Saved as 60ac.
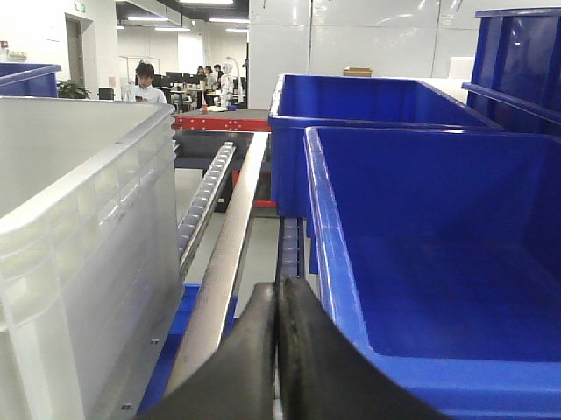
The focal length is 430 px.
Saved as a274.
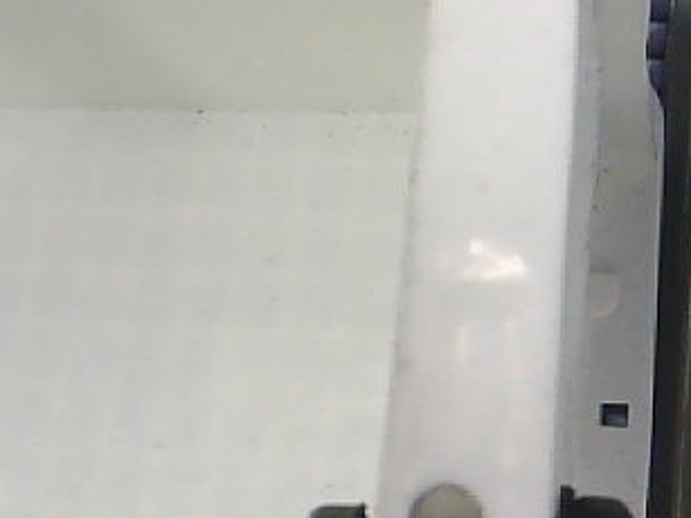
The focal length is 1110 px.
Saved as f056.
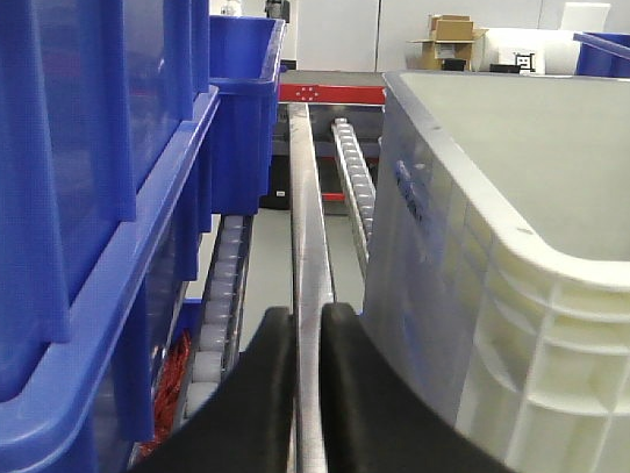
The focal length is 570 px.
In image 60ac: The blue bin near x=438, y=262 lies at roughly 605 mm from the camera.
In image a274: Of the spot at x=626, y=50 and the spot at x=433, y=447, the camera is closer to the spot at x=433, y=447.
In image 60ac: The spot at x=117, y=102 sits 442 mm from the camera.
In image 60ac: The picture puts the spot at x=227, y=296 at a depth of 453 mm.
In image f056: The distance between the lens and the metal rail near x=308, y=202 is 660 mm.
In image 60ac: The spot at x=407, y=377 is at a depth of 179 mm.
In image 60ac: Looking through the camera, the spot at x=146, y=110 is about 437 mm away.
